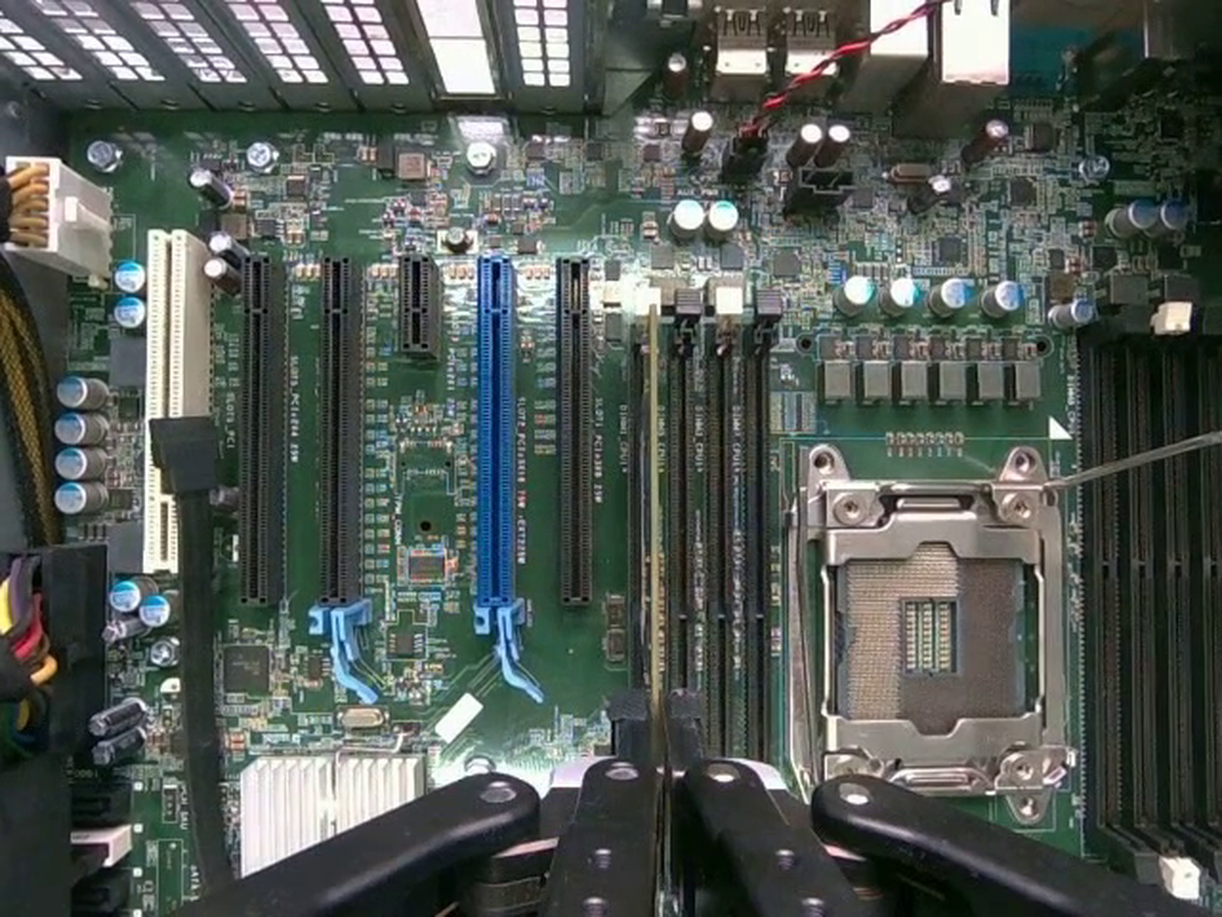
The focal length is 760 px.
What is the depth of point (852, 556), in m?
0.198
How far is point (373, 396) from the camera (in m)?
0.201
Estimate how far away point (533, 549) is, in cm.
20.1
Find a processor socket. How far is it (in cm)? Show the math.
Pixel: (927, 635)
Edges: (789, 633), (1062, 636)
Apparent size = sqrt((1062 - 789)**2 + (636 - 633)**2) = 273 px
Real size ~ 7.5 cm
Depth = focal length * real size / apparent size = 760 * 7.5 / 273 = 20.9 cm
